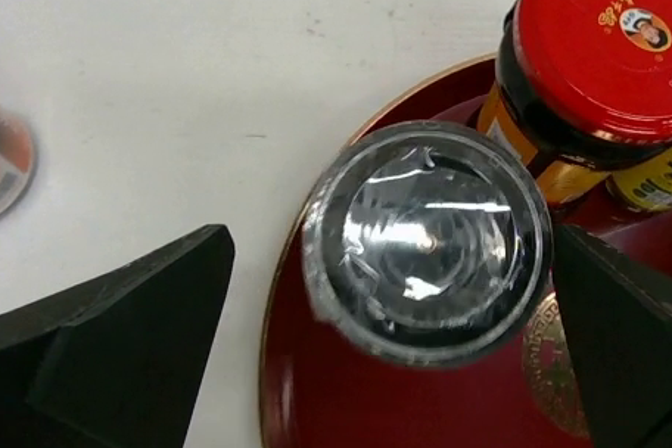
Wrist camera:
How far do I need to slide sideways to line up with the tray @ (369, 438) in m? Round it. -> Should be 0.01 m left.
For alignment with the grey-lidded spice jar @ (428, 224), what lateral step should the arm take in m? Round it. -> Roughly 0.01 m right.
Can you tell me the distance from the gripper's fingers to the red-capped jar @ (621, 52) in m? Round it. -> roughly 0.08 m
